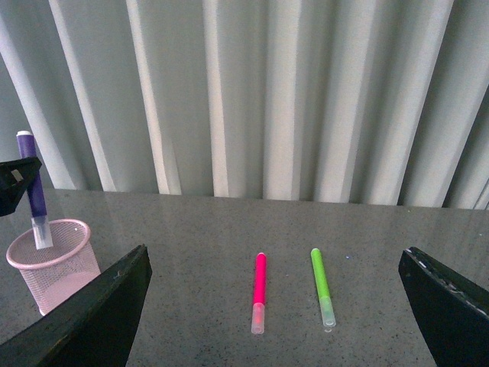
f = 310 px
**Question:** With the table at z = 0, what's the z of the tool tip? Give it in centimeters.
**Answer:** 26.3 centimeters

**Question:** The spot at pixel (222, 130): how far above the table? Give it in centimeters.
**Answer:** 15.6 centimeters

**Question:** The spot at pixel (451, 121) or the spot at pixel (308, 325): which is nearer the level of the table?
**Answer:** The spot at pixel (308, 325)

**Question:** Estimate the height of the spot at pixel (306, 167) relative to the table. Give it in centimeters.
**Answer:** 7.2 centimeters

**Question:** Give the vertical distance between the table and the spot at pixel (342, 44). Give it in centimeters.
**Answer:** 30.8 centimeters

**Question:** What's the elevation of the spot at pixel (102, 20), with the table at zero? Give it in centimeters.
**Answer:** 34.6 centimeters

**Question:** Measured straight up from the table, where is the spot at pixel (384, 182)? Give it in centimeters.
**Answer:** 5.7 centimeters

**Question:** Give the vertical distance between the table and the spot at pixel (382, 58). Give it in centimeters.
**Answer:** 28.7 centimeters

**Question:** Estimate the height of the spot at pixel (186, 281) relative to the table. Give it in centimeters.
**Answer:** 0.0 centimeters

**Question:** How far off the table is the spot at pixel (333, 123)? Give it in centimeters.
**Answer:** 17.4 centimeters

